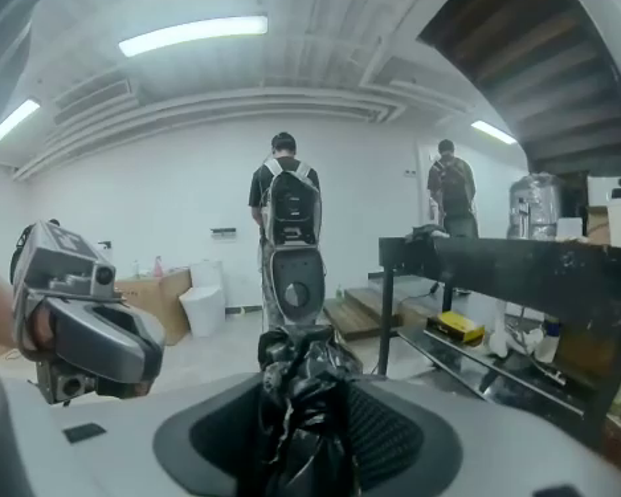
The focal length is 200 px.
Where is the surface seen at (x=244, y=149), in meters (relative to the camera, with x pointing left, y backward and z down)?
(0.777, -2.267, -1.206)

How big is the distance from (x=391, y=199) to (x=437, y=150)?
3.968 ft

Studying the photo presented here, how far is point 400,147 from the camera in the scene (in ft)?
8.477

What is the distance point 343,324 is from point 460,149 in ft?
10.796

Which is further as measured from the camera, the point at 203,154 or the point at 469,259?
the point at 203,154

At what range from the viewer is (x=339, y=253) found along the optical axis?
97.04 inches

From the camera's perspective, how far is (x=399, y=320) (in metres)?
1.540

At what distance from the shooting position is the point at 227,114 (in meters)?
2.106

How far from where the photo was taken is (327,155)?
2.422 metres

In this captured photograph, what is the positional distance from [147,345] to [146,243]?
9.080 ft

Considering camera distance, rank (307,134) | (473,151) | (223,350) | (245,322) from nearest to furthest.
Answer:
(223,350) → (245,322) → (307,134) → (473,151)

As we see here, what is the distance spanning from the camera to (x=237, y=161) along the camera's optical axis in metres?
2.258

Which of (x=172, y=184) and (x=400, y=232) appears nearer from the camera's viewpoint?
(x=172, y=184)

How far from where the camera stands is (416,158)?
2.626 metres

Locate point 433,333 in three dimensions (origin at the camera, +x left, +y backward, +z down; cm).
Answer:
(-62.3, -86.2, 40.8)

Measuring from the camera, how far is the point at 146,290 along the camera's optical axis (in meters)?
1.392

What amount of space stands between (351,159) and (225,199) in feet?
5.272

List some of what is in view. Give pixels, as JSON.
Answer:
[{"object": "black plastic bag", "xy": [298, 467]}]
